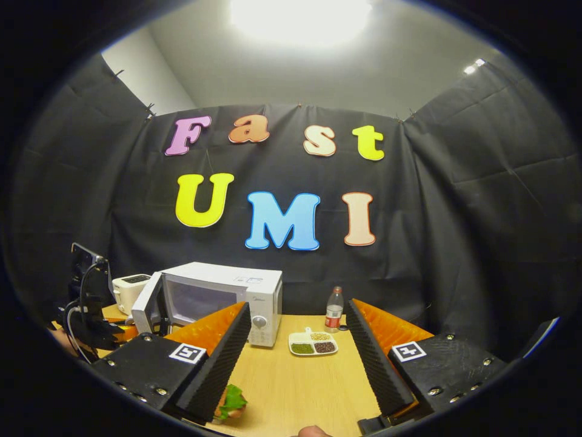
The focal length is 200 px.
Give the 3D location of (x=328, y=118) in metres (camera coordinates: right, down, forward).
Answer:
(0.226, -0.711, 1.044)

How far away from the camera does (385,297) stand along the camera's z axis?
0.827m

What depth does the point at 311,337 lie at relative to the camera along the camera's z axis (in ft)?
1.837

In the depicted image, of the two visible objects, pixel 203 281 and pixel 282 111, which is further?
pixel 282 111

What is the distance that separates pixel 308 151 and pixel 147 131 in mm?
1184

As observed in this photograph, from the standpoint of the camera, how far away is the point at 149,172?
36.63 inches

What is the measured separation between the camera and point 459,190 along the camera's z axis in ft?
2.019

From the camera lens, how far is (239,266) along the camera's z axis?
2.876 ft

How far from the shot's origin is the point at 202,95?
1907 millimetres

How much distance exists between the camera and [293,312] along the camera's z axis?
2.761 ft

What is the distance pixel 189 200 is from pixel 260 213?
38.8 centimetres

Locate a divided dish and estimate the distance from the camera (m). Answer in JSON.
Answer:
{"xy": [313, 343], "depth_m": 0.521}

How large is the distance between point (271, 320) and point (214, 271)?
32.8cm

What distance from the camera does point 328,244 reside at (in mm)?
907

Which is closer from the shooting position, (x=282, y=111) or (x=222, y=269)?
(x=222, y=269)

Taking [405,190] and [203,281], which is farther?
[405,190]

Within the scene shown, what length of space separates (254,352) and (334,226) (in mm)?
713

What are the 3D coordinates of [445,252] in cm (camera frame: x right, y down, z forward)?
(70.3, 17.3, 66.3)
